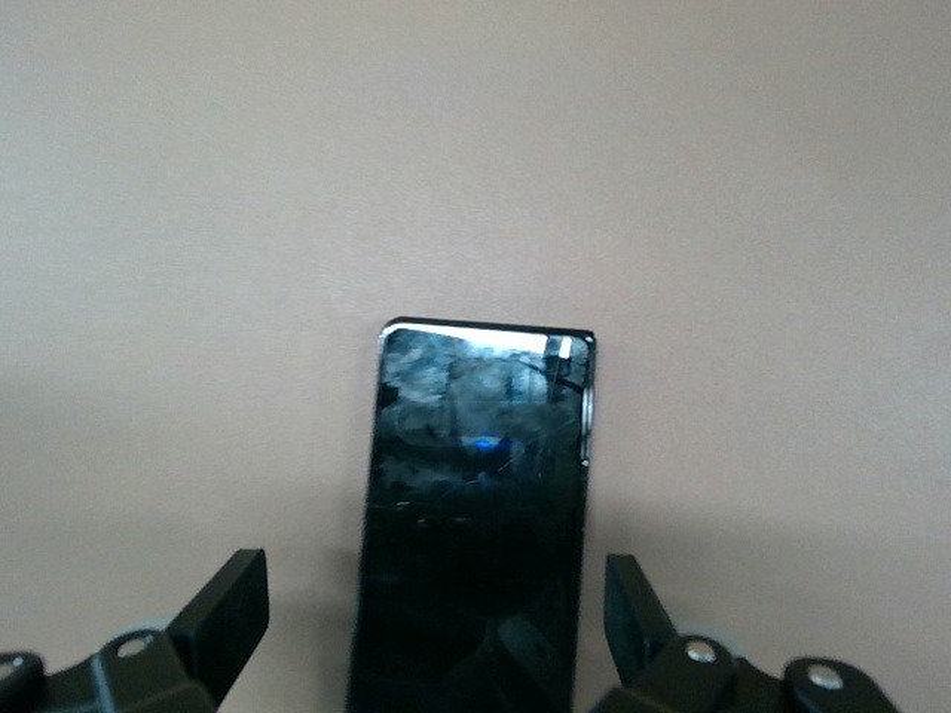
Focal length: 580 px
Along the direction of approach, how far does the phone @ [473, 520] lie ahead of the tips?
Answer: 19 mm
